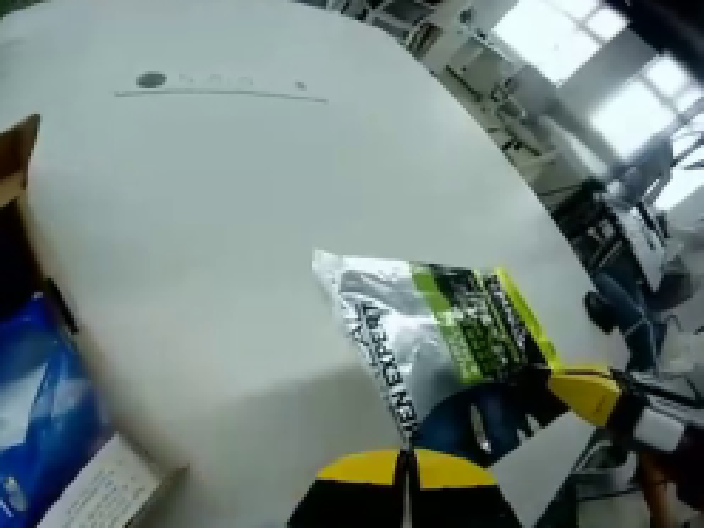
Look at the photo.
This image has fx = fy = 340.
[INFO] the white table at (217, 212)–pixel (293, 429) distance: 17.7 cm
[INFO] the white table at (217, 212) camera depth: 26.3 cm
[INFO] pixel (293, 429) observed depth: 19.4 cm
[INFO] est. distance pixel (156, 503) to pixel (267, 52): 58.8 cm
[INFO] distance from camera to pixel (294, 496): 16.7 cm
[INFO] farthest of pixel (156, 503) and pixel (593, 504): pixel (593, 504)
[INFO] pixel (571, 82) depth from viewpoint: 322.9 cm
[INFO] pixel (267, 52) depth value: 47.3 cm
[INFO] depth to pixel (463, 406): 14.3 cm
